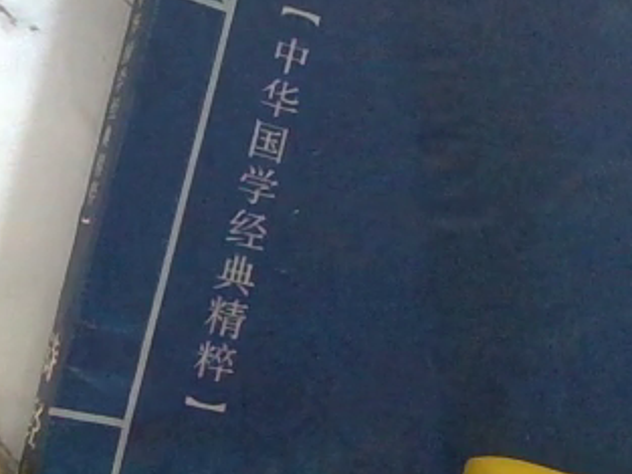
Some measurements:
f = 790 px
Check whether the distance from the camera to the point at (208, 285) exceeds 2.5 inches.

Yes.

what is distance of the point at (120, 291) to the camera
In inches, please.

3.3 inches.

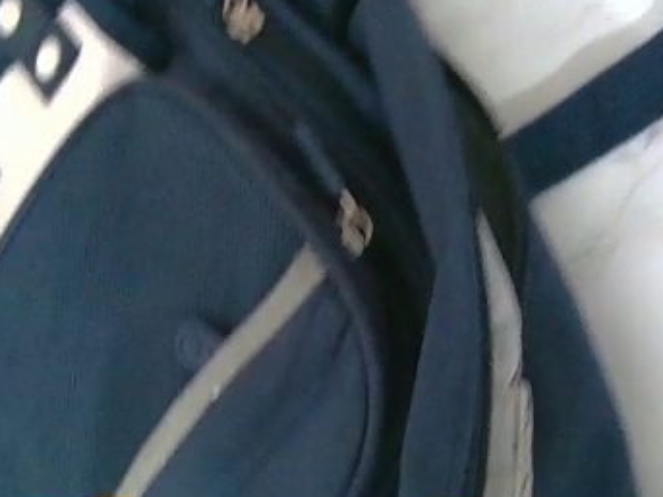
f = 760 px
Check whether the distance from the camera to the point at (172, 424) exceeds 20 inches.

No.

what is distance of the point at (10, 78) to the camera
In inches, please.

11.4 inches.

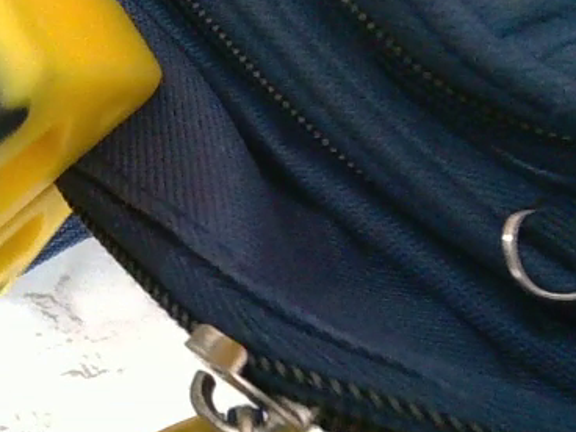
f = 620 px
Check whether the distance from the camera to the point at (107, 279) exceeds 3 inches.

Yes.

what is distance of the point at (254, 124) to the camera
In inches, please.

3.7 inches.

